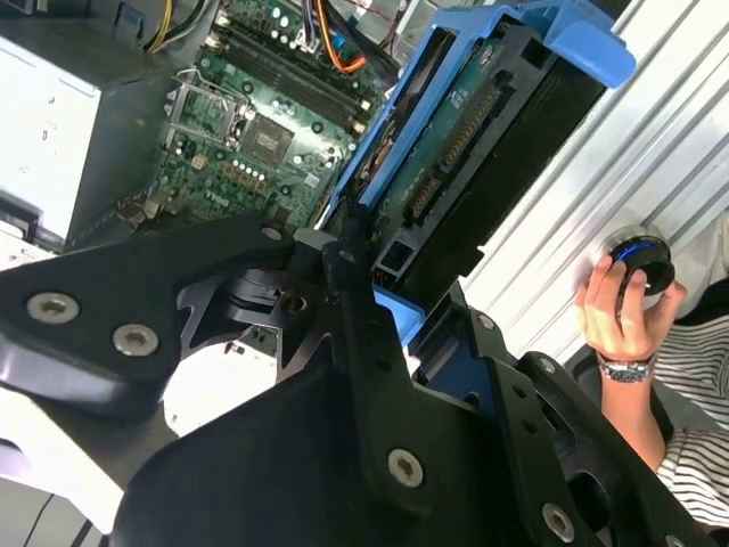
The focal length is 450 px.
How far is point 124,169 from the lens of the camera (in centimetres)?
40.4

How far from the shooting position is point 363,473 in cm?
6.0

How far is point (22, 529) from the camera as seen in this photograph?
3.794ft

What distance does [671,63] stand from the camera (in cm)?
41.1

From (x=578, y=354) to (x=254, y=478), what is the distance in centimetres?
64.9

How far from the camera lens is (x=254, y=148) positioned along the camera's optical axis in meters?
0.456

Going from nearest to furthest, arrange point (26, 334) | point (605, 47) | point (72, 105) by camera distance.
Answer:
1. point (26, 334)
2. point (605, 47)
3. point (72, 105)

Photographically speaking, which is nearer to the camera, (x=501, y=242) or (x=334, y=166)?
(x=334, y=166)

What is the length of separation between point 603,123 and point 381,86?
223 mm

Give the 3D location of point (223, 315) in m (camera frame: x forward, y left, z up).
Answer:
(0.103, 0.032, -0.010)

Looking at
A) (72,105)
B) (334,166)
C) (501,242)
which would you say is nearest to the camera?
(72,105)

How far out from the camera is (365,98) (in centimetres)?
41.8

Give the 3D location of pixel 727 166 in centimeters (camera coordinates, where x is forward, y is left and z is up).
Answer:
(45.2, -36.9, 10.6)

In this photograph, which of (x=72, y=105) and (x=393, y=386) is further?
(x=72, y=105)

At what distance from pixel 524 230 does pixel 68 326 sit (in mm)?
496

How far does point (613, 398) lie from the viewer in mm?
606

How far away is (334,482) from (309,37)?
0.385 metres

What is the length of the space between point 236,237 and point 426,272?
2.18 inches

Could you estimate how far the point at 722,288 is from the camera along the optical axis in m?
0.734

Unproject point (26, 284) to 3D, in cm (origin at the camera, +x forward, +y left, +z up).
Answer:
(6.7, 5.0, -0.2)

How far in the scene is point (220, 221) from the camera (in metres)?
0.104

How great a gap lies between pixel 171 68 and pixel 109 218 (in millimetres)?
147

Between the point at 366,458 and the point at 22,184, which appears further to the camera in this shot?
the point at 22,184
